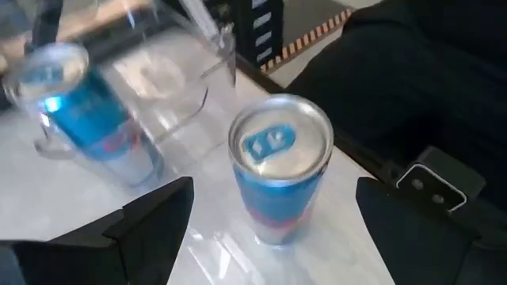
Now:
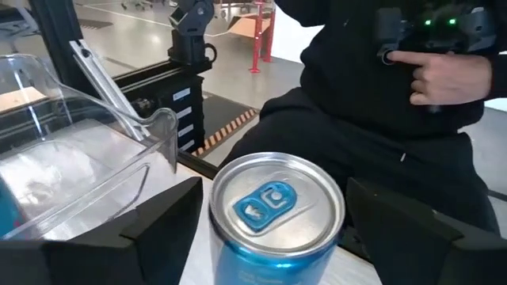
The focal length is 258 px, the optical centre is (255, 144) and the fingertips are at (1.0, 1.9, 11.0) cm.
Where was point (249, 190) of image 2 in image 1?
[259, 129]
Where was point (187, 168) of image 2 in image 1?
[252, 82]
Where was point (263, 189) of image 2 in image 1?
[269, 130]
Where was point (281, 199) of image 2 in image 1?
[281, 139]
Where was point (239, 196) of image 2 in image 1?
[250, 133]
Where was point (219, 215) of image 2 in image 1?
[233, 145]
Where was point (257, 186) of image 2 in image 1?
[265, 127]
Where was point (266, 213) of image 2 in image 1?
[268, 149]
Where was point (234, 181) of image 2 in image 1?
[250, 120]
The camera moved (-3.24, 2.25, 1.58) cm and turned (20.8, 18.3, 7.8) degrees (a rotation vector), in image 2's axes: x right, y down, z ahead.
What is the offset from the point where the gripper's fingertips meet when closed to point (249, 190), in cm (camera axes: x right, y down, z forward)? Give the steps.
In image 1: (259, 129)
Lens distortion: small
Without the rotation = (259, 129) rotated by (-20.8, -18.3, -7.8) degrees = (176, 233)
Disparity in x = 176 - 249 = -73 px
Pixels from centre = 176 - 255 = -79 px
Depth = (focal length * move right - pixels from centre * move ahead) / disparity = (258 * (-3.24) - (-79) * 1.58) / (-73) = (-835.92 - (-124.82)) / (-73) = -711.1 / (-73) = 9.7 cm
Right of the camera = (x - centre x) * depth / focal length = (249 - 255) * 9.7 / 258 = -0.2 cm
Down from the camera = (y - centre y) * depth / focal length = (190 - 144) * 9.7 / 258 = 1.7 cm
From the fingertips = (right, down, depth) - fingertips = (-0.2, 1.7, 9.7) - (1.0, 1.9, 11.0) = (-1.2, -0.2, -1.3) cm
Is that point where the fingertips would close? yes
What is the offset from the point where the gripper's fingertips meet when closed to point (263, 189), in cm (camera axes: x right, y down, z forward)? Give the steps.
In image 1: (269, 130)
Lens distortion: small
Without the rotation = (269, 130) rotated by (-20.8, -18.3, -7.8) degrees = (187, 232)
Disparity in x = 187 - 263 = -76 px
Pixels from centre = 187 - 255 = -68 px
Depth = (focal length * move right - pixels from centre * move ahead) / disparity = (258 * (-3.24) - (-68) * 1.58) / (-76) = (-835.92 - (-107.44)) / (-76) = -728.48 / (-76) = 9.6 cm
Right of the camera = (x - centre x) * depth / focal length = (263 - 255) * 9.6 / 258 = 0.3 cm
Down from the camera = (y - centre y) * depth / focal length = (189 - 144) * 9.6 / 258 = 1.7 cm
From the fingertips = (right, down, depth) - fingertips = (0.3, 1.7, 9.6) - (1.0, 1.9, 11.0) = (-0.7, -0.2, -1.4) cm
Is that point where the fingertips would close? yes
